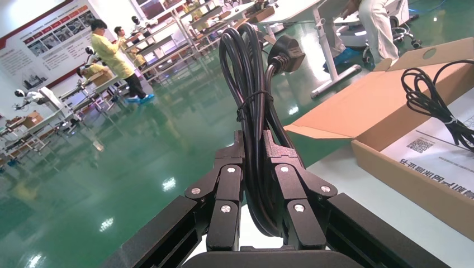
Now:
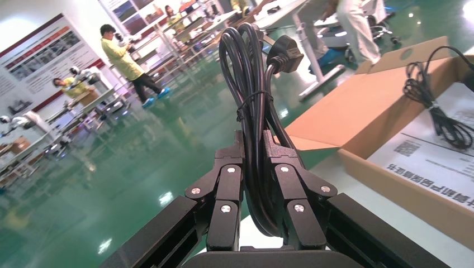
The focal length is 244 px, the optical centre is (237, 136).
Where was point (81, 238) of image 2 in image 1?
[85, 214]
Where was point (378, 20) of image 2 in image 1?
[400, 22]
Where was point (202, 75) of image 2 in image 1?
[214, 65]
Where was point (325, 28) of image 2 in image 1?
[344, 26]
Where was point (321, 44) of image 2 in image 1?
[338, 42]
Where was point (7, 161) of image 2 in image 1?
[20, 133]
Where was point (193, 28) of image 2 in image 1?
[210, 16]
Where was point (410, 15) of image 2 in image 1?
[434, 19]
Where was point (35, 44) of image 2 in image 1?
[54, 21]
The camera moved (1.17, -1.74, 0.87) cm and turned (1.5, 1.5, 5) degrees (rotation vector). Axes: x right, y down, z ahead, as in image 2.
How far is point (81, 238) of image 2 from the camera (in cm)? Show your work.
Match in image 1: (85, 214)
Lens distortion: small
Without the rotation = (85, 214) rotated by (-1.5, -1.5, -5) degrees = (82, 236)
Parallax in y = 236 − 238 = -2 px, too small to triangulate
Estimated depth ≈ 216.4 cm
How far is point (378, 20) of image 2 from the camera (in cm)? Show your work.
Match in image 1: (400, 22)
Lens distortion: small
Without the rotation = (400, 22) rotated by (-1.5, -1.5, -5) degrees = (379, 18)
Parallax in y = 18 − 20 = -2 px, too small to triangulate
Estimated depth ≈ 205.2 cm
